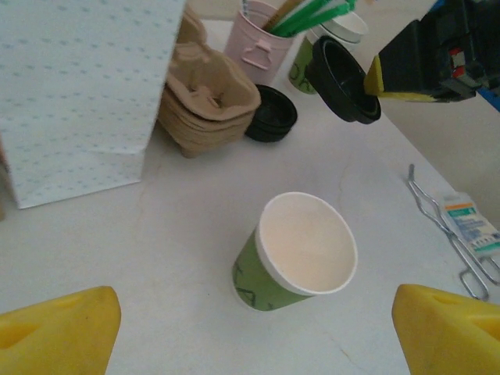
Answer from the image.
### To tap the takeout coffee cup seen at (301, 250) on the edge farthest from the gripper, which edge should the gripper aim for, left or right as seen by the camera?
right

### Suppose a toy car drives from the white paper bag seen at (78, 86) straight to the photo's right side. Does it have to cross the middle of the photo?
yes

